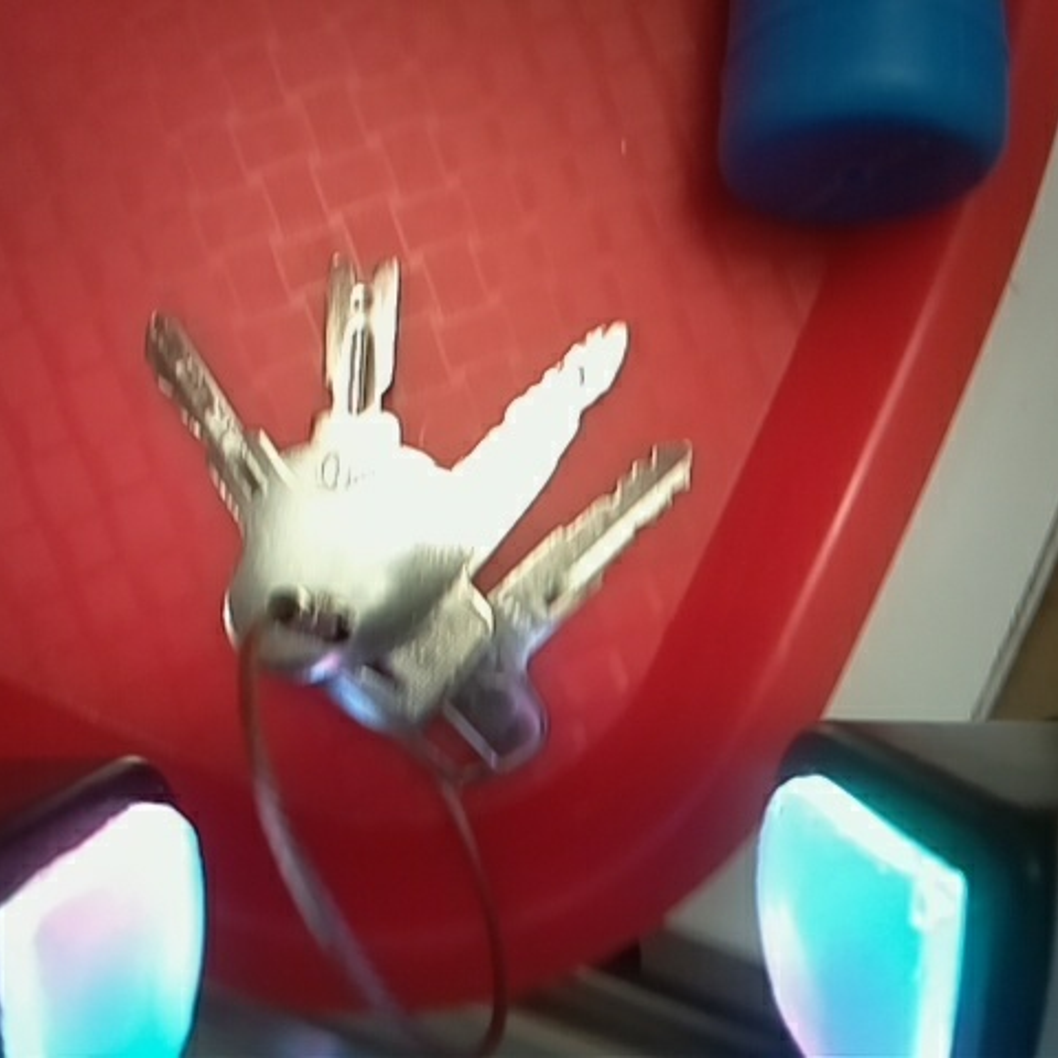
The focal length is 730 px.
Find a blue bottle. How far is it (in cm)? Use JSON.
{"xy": [865, 109], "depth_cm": 7.1}
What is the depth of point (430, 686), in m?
0.099
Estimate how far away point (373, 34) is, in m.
0.095
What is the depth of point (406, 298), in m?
0.097
